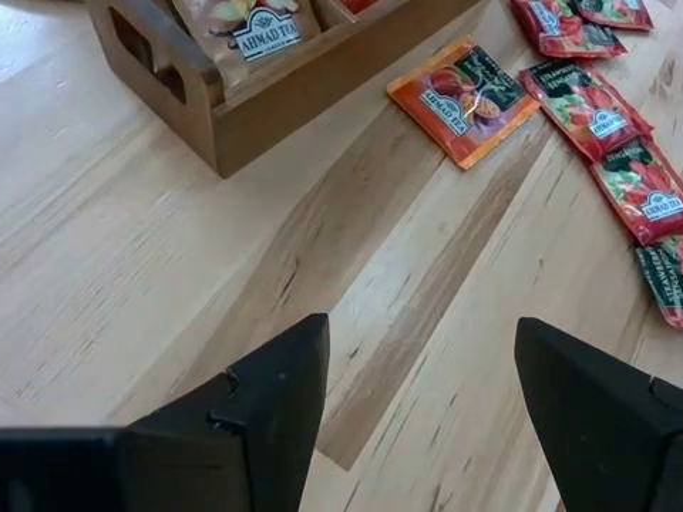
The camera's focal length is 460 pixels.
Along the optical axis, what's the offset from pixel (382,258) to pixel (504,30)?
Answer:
0.075 meters.
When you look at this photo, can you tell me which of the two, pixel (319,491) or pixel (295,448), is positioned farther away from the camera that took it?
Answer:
Pixel (319,491).
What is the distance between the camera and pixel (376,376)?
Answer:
0.199 meters.
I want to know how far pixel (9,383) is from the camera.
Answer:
0.177 meters.
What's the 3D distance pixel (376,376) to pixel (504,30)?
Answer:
0.242 meters.
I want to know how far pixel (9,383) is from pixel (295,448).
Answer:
0.148 meters.
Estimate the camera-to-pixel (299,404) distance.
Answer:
0.080 meters.
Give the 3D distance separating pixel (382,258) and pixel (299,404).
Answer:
0.145 meters.
